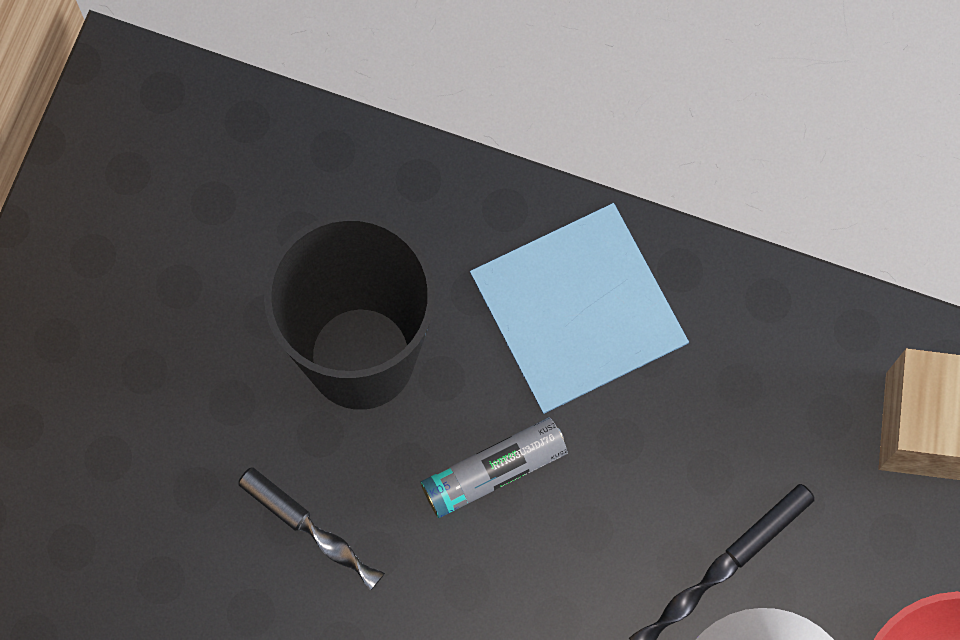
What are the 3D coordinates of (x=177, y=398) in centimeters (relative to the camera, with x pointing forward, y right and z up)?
(97.2, -13.7, -3.6)

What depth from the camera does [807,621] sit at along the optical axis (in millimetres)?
813

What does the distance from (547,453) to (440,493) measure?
51mm

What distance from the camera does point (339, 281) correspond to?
945mm

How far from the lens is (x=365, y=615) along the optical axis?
3.107ft

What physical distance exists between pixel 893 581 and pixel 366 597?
235 millimetres

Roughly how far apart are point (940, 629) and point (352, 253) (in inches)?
12.04

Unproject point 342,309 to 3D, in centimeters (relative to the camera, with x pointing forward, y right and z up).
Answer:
(97.5, -6.3, 0.5)

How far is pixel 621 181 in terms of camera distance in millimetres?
1918

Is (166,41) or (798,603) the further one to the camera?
(166,41)

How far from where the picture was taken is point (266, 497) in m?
0.950

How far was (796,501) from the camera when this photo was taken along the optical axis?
952 millimetres

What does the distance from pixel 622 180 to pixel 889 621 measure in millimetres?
1027

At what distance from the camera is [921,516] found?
96.1 cm

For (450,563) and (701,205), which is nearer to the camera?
(450,563)

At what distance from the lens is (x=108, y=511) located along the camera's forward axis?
0.958 metres
